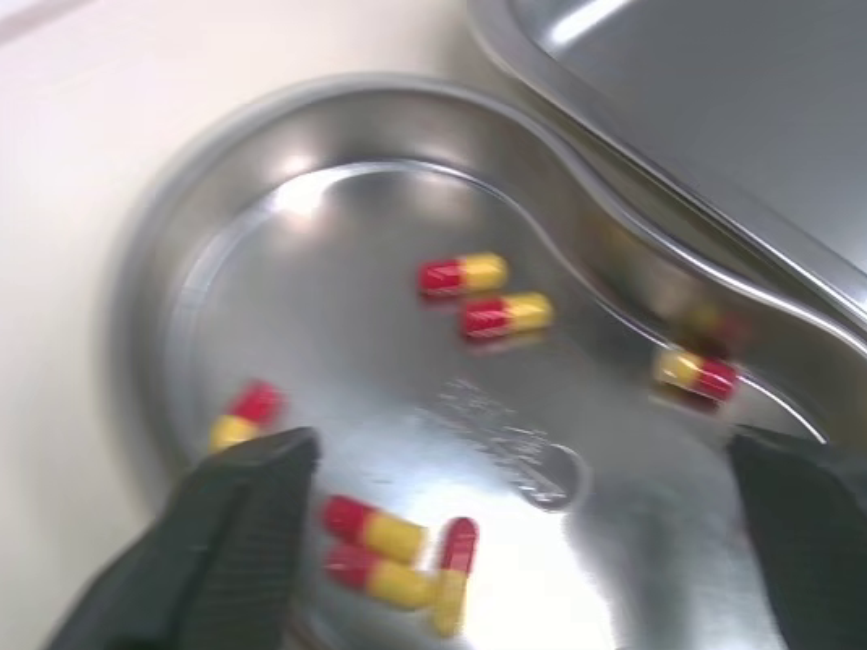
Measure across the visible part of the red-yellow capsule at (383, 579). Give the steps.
Physical size ~ 2.1 cm
Edges: (327, 555), (431, 600)
Size in pixels = sqrt((431 - 327)**2 + (600 - 555)**2) = 113 px
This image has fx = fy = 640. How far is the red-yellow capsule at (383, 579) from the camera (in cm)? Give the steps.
Depth = focal length * physical size / size in pixels = 640 * 2.1 / 113 = 11.9 cm
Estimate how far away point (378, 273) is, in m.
0.155
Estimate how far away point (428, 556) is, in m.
0.124
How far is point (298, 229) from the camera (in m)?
0.155
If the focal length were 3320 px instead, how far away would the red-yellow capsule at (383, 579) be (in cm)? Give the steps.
Depth = focal length * physical size / size in pixels = 3320 * 2.1 / 113 = 61.7 cm
